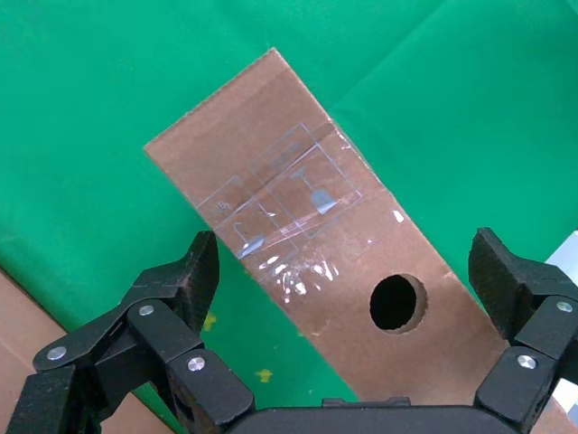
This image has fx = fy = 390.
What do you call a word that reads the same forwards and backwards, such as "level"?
A word that reads the same in both directions is called a palindrome.

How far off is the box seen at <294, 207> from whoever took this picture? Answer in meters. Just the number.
0.134

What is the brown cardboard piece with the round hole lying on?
It is lying on a green surface that looks like cloth or sheeting.

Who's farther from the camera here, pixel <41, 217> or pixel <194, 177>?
pixel <41, 217>

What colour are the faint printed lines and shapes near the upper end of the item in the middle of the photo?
The faint printed lines and shapes are a pale bluish grey.

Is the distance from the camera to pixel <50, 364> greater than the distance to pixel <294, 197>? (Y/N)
N

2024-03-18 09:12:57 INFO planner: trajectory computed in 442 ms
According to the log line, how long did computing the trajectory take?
442 ms

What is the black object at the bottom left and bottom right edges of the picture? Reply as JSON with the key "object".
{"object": "robot gripper"}

